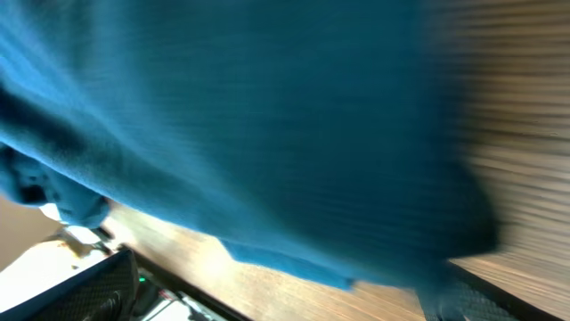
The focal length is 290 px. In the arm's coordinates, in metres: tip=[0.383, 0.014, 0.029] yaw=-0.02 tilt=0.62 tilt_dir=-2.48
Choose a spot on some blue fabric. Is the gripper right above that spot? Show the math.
Blue fabric: at (250, 115)
Where the gripper would land: (306, 223)
Error right in the image ~ -0.028 m
Error up in the image ~ 0.033 m
Image right, in the arm's axes = (cos(yaw), sin(yaw)) = (cos(-0.02), sin(-0.02)) = (1.000, -0.020)
Image up, in the arm's axes = (-sin(yaw), cos(yaw)) = (0.020, 1.000)
Move = error right * image right + error up * image up = -0.028 * (1.000, -0.020) + 0.033 * (0.020, 1.000) = (-0.027, 0.034) m
Goal = tip + move = (0.383, 0.014) + (-0.027, 0.034) = (0.356, 0.048) m
Distance to move = sqrt((-0.027)**2 + 0.034**2) = 0.043 m
Lined up (within 0.02 m)? 0.043 >= 0.02, so no
